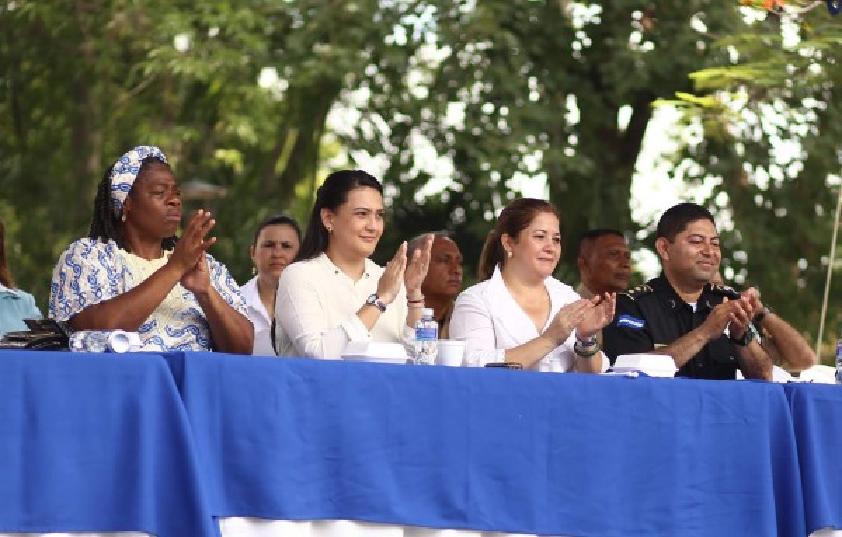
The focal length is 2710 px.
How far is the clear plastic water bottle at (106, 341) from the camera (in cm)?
704.6
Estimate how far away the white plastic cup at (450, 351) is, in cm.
780.3
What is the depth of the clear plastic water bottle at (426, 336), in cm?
783.6
